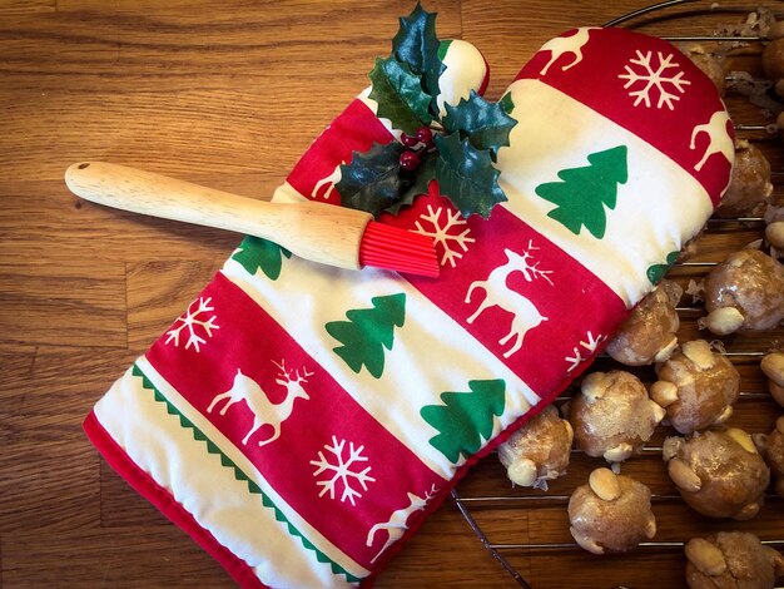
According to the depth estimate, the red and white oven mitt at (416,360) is 51.2 cm from the camera.
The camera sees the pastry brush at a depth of 51.6 cm.
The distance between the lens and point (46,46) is 57.4 cm.
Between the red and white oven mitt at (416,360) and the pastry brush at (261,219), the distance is 9.6 cm.
